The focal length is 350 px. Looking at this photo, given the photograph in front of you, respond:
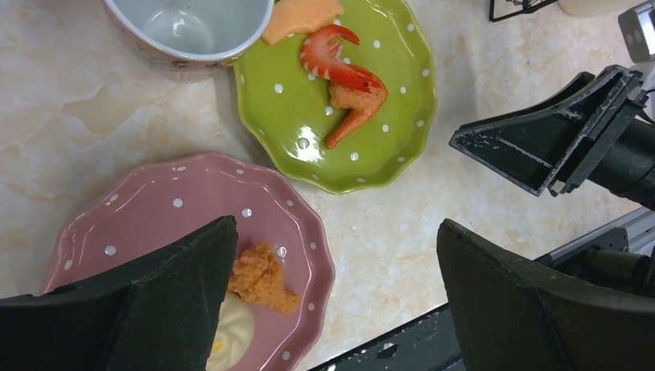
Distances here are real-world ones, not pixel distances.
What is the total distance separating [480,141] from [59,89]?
305 mm

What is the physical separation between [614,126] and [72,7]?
1.236 feet

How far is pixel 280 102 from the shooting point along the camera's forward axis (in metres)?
0.28

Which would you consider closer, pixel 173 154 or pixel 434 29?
pixel 173 154

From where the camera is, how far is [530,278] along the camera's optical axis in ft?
0.27

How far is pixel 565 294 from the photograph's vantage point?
71mm

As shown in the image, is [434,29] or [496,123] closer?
[496,123]

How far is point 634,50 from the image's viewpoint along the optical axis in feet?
0.83

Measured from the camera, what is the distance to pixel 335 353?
321mm

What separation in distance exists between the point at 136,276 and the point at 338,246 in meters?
0.24

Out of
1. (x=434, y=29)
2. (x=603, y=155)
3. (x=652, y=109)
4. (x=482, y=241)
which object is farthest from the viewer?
(x=652, y=109)

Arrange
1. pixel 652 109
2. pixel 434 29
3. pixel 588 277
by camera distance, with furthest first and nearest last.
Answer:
pixel 652 109 → pixel 588 277 → pixel 434 29

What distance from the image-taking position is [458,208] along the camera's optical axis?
384mm

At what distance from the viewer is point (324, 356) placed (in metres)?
0.32

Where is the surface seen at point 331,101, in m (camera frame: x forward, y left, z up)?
(0.294, -0.003, 0.071)

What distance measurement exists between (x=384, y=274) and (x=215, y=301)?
24.1 centimetres

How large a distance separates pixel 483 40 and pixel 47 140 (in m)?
0.42

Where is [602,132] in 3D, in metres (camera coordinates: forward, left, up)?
(0.240, -0.195, 0.038)

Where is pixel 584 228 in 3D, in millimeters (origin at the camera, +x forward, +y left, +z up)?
(493, -373, -62)

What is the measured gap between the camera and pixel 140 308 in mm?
79

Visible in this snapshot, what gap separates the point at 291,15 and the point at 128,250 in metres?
0.21

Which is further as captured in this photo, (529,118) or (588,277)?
(588,277)

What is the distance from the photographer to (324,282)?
292 mm
